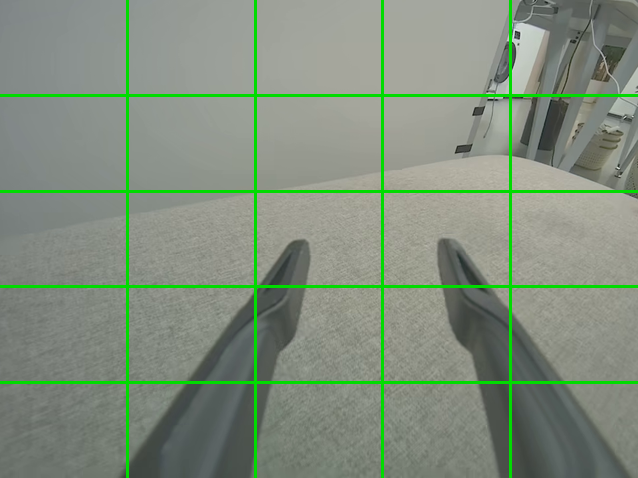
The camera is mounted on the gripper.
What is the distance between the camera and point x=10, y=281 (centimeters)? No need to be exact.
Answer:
17 cm
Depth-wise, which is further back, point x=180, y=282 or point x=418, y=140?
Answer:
Point x=418, y=140
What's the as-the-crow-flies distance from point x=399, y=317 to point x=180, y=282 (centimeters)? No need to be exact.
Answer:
11 cm
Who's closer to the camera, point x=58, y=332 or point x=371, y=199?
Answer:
Point x=58, y=332
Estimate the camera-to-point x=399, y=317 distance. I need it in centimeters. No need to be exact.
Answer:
16 cm
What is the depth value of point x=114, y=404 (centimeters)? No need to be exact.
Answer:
12 cm
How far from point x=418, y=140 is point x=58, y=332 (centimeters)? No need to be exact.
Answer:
68 cm
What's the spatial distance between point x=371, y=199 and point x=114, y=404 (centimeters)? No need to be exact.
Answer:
23 cm
